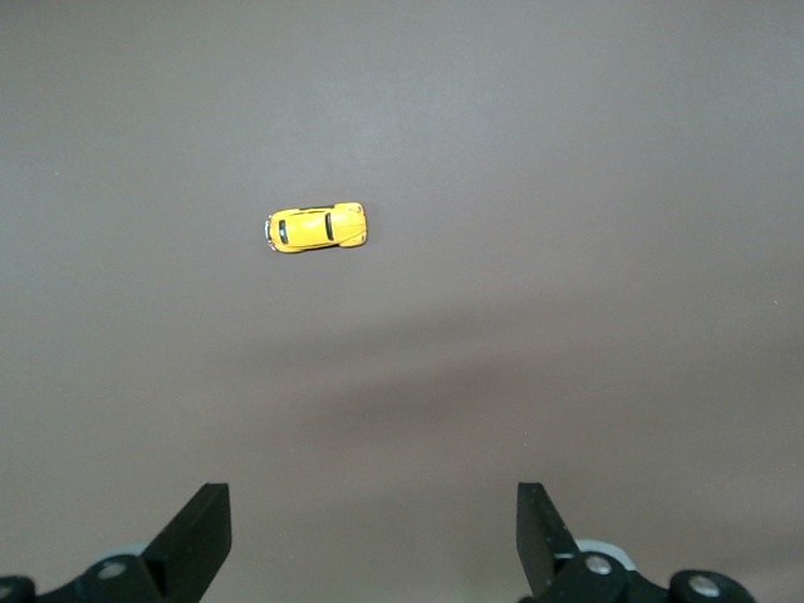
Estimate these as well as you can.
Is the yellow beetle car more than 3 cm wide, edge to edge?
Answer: Yes
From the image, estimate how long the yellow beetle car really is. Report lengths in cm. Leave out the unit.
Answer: 11.3
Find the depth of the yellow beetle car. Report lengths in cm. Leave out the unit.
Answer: 52.2
